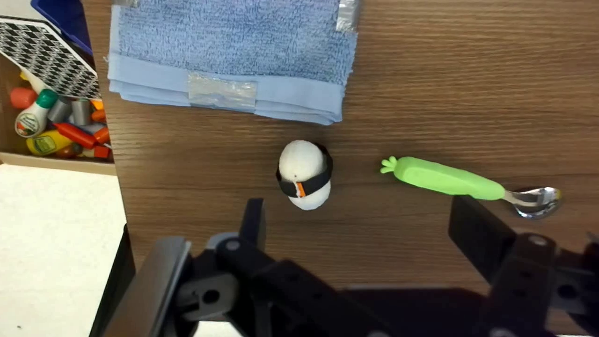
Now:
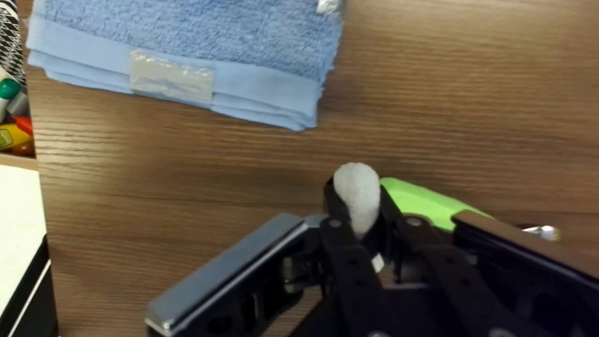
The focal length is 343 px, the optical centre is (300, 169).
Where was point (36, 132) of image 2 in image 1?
[113, 142]
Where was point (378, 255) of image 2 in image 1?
on the gripper
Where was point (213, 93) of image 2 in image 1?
[256, 101]
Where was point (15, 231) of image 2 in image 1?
[66, 227]
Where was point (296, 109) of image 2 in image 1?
[326, 109]
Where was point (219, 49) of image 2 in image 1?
[259, 66]
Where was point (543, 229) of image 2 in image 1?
[545, 190]
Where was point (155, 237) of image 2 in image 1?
[213, 220]
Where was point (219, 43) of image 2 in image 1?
[258, 61]
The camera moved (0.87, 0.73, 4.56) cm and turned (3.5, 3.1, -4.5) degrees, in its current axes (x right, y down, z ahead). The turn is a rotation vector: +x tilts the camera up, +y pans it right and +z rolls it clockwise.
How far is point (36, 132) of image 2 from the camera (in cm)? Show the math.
Same point in image 1: (113, 142)
Lens distortion: small
With the camera's turn undone = (113, 142) rotated by (-3.5, -3.1, 4.5) degrees = (91, 147)
Parallax in x = 91 − 36 = 55 px
Pixels from centre = 91 − 300 = -209 px
Depth = (focal length × move right − pixels from centre × move ahead) ÷ parallax = (343 × 0.87 − (-209) × 4.56) ÷ 55 = (298.41 − (-953.04)) ÷ 55 = 1251.45 ÷ 55 = 22.8 cm
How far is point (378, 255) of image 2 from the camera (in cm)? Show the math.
Same point in image 1: it moves with the camera, so can't triangulate
Estimated depth ≈ 10.2 cm
